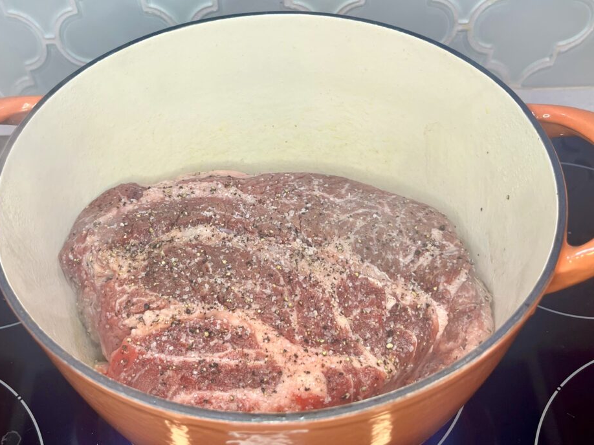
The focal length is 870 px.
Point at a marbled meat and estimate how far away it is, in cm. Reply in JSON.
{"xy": [272, 290], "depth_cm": 46.1}
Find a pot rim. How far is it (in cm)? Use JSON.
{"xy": [275, 416], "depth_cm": 33.9}
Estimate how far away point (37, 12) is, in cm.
51.1
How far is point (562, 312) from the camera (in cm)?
49.2
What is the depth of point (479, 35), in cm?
52.5
